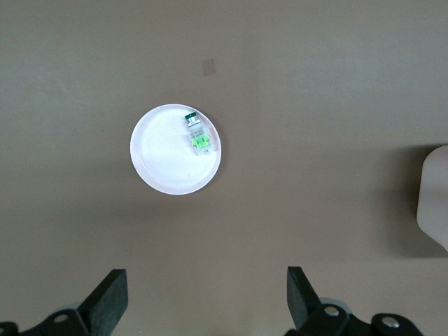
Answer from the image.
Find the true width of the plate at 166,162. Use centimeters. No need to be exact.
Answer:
18 cm
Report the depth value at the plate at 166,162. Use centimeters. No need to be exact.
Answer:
57 cm
